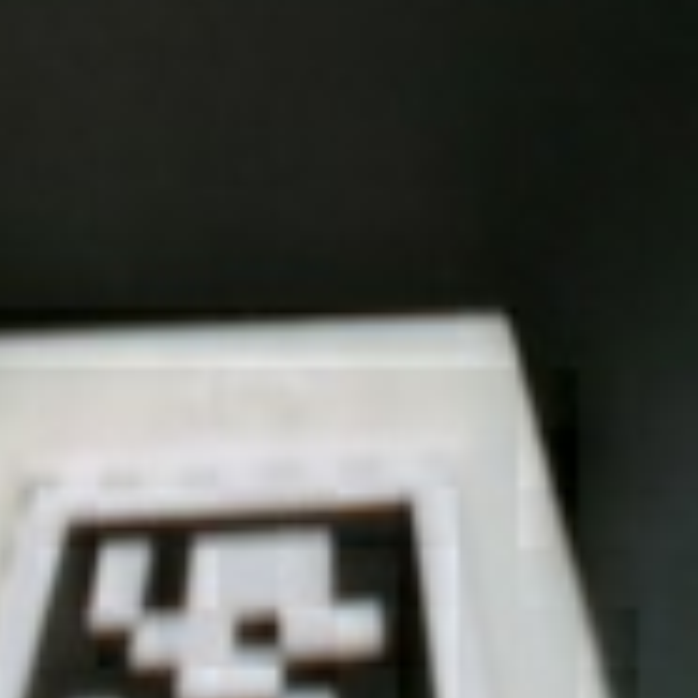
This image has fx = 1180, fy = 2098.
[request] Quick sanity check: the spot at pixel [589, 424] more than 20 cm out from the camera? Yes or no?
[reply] No
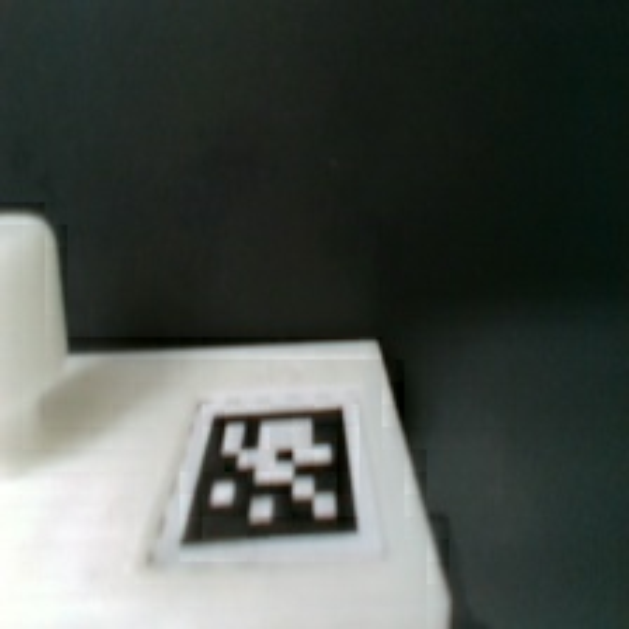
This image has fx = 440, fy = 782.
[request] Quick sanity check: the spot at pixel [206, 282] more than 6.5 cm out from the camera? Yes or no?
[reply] Yes
